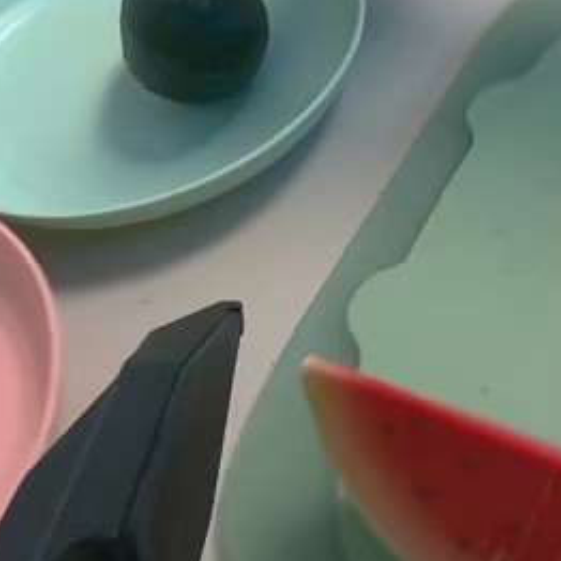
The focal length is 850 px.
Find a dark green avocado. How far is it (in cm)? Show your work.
Pixel: (193, 18)
Edge pixels: (120, 24), (268, 24)
Size in the image = 268 - 120 = 148 px
Physical size: about 5.4 cm
Distance = focal length * physical size / size in the image = 850 * 5.4 / 148 = 31.0 cm
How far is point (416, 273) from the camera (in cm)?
27.4
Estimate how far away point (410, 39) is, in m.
0.346
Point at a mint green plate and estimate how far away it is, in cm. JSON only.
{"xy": [22, 116], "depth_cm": 33.9}
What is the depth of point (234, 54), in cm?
31.5
